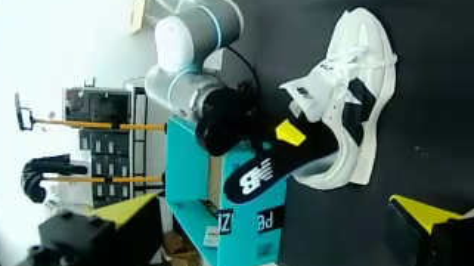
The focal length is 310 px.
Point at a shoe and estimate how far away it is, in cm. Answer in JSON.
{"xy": [346, 90], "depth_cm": 43.2}
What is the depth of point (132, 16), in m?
3.023
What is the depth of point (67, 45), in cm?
269.0
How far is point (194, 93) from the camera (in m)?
0.548
